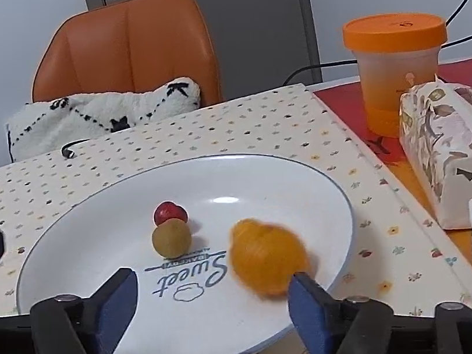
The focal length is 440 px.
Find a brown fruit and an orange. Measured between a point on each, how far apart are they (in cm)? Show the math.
Brown fruit: pixel (170, 237), depth: about 28.1 cm
Orange: pixel (268, 253), depth: about 21.8 cm
Gap across the image: about 5.5 cm
Depth gap = 28.1 - 21.8 = 6.3 cm
Straight-line distance = sqrt(gap across the image^2 + depth gap^2) = sqrt(5.5^2 + 6.3^2) = 8.4 cm
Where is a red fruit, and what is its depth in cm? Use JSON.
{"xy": [167, 208], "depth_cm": 30.8}
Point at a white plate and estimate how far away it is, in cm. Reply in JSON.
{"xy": [197, 322], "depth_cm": 23.4}
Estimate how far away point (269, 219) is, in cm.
29.6
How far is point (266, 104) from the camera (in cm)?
53.5
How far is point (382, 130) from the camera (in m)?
0.395
